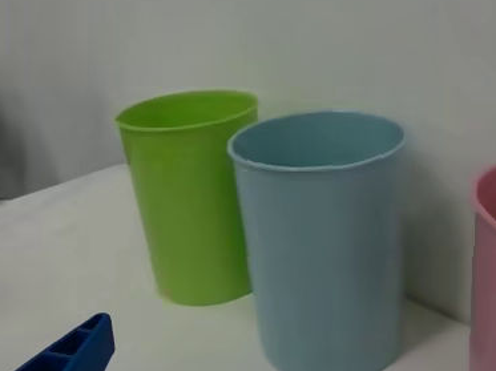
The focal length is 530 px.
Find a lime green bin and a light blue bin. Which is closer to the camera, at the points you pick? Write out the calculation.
Lime green bin: pixel (184, 181), depth ≈ 55.8 cm
Light blue bin: pixel (321, 217), depth ≈ 42.2 cm
Compare the depths: 42.2 < 55.8
Closer: light blue bin
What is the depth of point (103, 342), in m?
0.13
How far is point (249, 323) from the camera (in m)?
0.58
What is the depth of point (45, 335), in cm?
58.0
